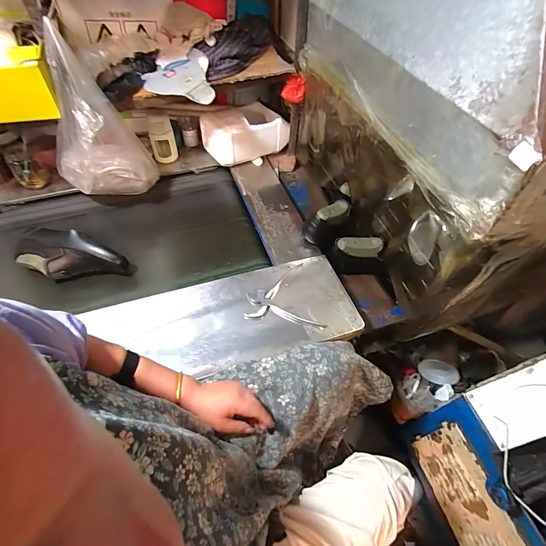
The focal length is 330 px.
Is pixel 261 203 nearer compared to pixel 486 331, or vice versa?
pixel 261 203

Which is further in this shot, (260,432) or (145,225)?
(145,225)

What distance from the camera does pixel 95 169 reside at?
2.731 feet

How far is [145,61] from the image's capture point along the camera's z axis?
0.87 metres

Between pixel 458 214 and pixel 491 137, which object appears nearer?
pixel 491 137

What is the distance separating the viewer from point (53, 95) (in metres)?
0.73

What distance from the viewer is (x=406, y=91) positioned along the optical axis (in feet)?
1.96

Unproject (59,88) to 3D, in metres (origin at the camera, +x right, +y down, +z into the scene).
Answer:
(-0.467, -0.402, 0.723)

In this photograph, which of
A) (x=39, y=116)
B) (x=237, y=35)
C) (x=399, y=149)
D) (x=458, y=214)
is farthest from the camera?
(x=237, y=35)

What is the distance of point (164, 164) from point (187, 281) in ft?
1.61

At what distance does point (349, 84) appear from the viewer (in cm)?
74.5

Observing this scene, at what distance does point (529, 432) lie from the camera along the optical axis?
692 millimetres

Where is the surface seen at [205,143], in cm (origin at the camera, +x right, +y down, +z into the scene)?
(-22.7, -43.9, 111.8)

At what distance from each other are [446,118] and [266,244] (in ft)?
1.58

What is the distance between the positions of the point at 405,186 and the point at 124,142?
2.400 feet

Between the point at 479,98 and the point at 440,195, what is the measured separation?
16.0cm

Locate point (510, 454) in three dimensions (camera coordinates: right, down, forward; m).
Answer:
(0.516, 0.394, 0.718)

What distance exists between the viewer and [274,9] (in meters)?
0.97

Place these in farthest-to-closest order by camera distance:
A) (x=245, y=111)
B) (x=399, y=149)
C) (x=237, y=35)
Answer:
(x=245, y=111)
(x=237, y=35)
(x=399, y=149)

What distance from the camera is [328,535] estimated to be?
20.66 inches

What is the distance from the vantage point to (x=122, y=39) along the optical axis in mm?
888

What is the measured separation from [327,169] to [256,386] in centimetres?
77.3

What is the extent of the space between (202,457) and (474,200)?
0.54 m
